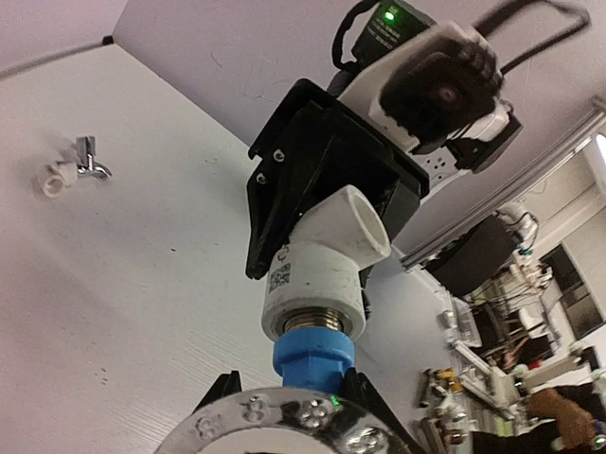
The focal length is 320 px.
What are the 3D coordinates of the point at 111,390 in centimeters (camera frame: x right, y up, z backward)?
(-20.3, -18.7, -28.3)

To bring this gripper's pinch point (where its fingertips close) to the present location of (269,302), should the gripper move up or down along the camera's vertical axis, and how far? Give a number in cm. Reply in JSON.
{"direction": "up", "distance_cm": 2.4}

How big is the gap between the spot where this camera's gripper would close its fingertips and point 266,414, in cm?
2.7

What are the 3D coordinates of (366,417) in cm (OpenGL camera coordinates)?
(1.8, -4.8, -6.8)

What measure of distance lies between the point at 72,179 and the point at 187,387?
31.6 centimetres

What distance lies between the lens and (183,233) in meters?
0.486

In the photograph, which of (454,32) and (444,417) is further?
(444,417)

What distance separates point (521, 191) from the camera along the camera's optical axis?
0.695 metres

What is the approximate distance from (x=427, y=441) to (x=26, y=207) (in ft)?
2.655

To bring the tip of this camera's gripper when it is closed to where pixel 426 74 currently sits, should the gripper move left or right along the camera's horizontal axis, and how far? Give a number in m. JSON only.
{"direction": "right", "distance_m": 0.053}

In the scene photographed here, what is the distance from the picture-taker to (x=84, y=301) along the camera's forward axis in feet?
1.053

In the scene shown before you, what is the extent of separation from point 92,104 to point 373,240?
597 mm

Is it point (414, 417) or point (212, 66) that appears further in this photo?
point (212, 66)

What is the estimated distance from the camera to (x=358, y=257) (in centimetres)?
12.5

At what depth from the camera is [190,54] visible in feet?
2.223

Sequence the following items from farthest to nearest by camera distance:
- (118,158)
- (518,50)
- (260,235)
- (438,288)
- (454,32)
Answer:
(438,288), (518,50), (118,158), (260,235), (454,32)

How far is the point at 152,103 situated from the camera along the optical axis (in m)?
0.615

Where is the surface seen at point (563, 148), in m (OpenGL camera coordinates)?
(0.676, 0.182, -0.601)

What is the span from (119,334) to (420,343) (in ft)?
2.228

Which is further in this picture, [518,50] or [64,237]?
[518,50]

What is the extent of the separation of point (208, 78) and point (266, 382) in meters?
0.665

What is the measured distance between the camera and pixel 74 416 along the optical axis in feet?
0.778

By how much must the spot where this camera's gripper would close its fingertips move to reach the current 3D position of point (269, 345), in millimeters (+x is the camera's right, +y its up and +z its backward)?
(-39, -138, -372)

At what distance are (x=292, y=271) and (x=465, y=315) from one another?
1.404m

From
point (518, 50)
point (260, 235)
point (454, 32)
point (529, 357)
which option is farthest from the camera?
point (529, 357)

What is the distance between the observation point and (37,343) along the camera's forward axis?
0.831ft

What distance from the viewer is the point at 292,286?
0.352 feet
